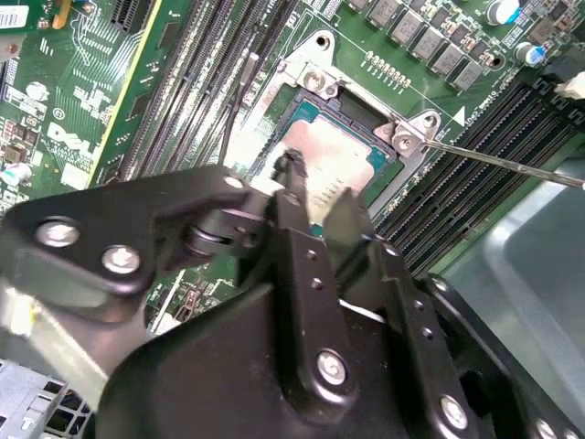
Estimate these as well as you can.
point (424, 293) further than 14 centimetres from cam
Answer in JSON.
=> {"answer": false}
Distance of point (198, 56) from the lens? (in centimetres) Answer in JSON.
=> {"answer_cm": 14.5}
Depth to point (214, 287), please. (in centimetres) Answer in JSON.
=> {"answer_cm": 21.1}
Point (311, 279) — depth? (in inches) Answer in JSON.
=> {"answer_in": 3.2}
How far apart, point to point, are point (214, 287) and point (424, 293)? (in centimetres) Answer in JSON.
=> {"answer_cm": 13.8}
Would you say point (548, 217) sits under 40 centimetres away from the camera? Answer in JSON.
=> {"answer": true}
